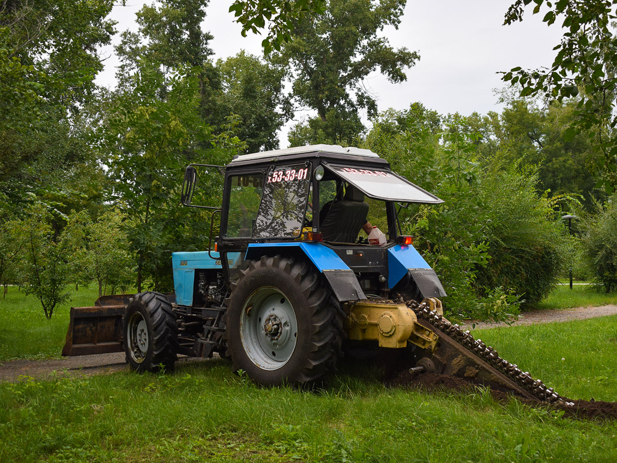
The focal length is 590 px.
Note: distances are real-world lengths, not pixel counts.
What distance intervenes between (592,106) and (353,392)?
349cm

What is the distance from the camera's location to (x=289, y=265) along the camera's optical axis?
593 cm

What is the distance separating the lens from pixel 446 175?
9.07 metres

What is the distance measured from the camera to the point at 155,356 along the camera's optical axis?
728 centimetres

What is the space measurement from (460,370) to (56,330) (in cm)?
987

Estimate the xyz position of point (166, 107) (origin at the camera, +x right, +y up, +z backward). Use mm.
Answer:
(-2434, 2112, -10097)

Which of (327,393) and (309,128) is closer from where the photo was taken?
(327,393)

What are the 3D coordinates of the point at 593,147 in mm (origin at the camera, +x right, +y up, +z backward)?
(2533, 748, -5238)

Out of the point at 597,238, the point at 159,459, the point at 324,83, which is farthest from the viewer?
the point at 324,83

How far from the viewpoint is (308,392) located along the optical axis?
556 centimetres

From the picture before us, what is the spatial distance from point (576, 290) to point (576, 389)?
68.8 ft

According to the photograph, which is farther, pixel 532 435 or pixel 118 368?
pixel 118 368

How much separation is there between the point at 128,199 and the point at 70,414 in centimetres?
554

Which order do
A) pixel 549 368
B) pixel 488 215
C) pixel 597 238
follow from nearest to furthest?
pixel 549 368, pixel 488 215, pixel 597 238

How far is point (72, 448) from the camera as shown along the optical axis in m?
4.32

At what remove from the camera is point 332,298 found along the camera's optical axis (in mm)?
5816

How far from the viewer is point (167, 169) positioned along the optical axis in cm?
1025

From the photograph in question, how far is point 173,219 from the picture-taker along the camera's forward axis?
1018cm

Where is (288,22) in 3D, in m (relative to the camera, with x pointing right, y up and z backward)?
(-0.23, 2.36, -6.66)

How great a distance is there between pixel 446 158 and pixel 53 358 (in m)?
7.25

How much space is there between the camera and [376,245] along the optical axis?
22.6 feet

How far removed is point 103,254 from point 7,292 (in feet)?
47.7

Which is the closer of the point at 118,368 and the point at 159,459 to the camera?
the point at 159,459
